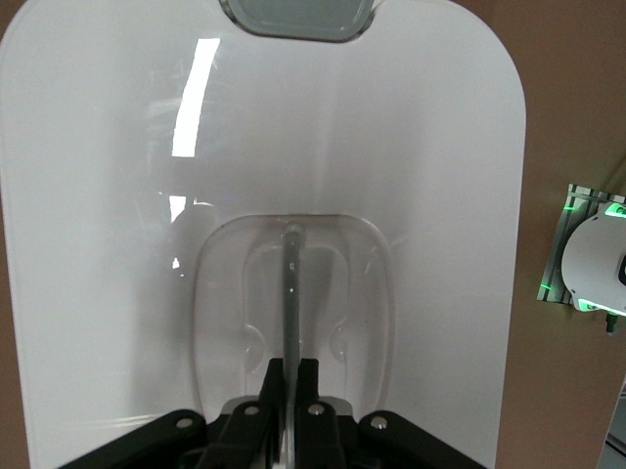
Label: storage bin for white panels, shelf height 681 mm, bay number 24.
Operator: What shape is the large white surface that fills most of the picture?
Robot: A rounded rectangle
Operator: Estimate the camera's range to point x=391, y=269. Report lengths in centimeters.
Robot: 19.5
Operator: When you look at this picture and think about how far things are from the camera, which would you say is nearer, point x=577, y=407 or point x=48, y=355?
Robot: point x=48, y=355
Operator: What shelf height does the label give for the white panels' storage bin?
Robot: The label gives a shelf height of 681 mm.
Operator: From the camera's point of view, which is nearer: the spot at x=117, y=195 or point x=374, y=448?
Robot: point x=374, y=448
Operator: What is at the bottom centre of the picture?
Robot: It is a black robotic gripper with two fingers.
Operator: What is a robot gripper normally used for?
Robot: It is normally used for grasping and holding objects.
